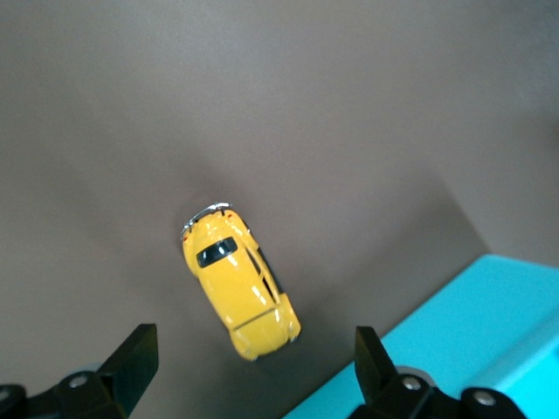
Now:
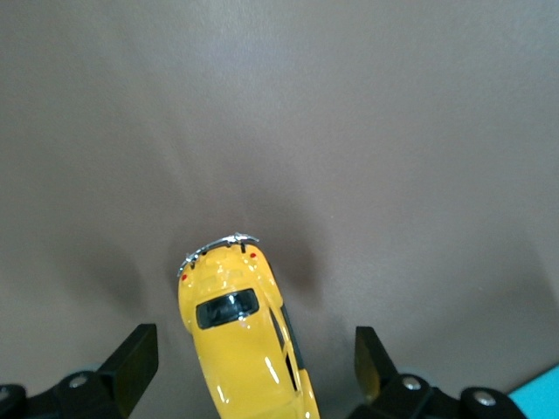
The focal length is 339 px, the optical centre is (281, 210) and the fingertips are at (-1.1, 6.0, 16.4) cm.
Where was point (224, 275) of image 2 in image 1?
[211, 231]
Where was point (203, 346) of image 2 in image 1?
[204, 279]
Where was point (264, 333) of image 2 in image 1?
[243, 264]
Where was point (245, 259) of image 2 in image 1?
[225, 219]
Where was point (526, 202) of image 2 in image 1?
[427, 145]
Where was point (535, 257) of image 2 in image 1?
[442, 184]
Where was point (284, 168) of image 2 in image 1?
[242, 152]
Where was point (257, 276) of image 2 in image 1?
[234, 228]
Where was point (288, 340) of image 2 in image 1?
[265, 269]
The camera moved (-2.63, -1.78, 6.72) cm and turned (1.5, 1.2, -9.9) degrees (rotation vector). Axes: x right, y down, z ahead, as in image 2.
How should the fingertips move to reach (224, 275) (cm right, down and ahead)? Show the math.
In image 1: (211, 231)
Lens distortion: small
Corrected for the turn = (211, 231) rotated by (-1.5, -1.2, 9.9) degrees = (200, 227)
Parallax in y = 227 - 275 = -48 px
Pixels from centre = 227 - 210 = 17 px
Depth = (focal length × move down - pixels from centre × move ahead) / parallax = (339 × (-1.78) - 17 × 6.72) / (-48) = (-603.42 - 114.24) / (-48) = -717.66 / (-48) = 15.0 cm
Right of the camera = (x - centre x) × depth / focal length = (224 - 281) × 15.0 / 339 = -2.5 cm
Down from the camera = (y - centre y) × depth / focal length = (275 - 210) × 15.0 / 339 = 2.9 cm
Offset = (right, down, depth) - fingertips = (-2.5, 2.9, 15.0) - (-1.1, 6.0, 16.4) = (-1.4, -3.1, -1.4) cm
Between the fingers? no
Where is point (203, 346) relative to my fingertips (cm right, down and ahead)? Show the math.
In image 1: (204, 279)
Lens distortion: small
Corrected for the turn = (204, 279) rotated by (-1.5, -1.2, 9.9) degrees = (184, 274)
Parallax in y = 274 - 346 = -72 px
Pixels from centre = 274 - 210 = 64 px
Depth = (focal length × move down - pixels from centre × move ahead) / parallax = (339 × (-1.78) - 64 × 6.72) / (-72) = (-603.42 - 430.08) / (-72) = -1033.5 / (-72) = 14.4 cm
Right of the camera = (x - centre x) × depth / focal length = (203 - 281) × 14.4 / 339 = -3.3 cm
Down from the camera = (y - centre y) × depth / focal length = (346 - 210) × 14.4 / 339 = 5.8 cm
Offset = (right, down, depth) - fingertips = (-3.3, 5.8, 14.4) - (-1.1, 6.0, 16.4) = (-2.2, -0.2, -2.0) cm
Between the fingers? maybe
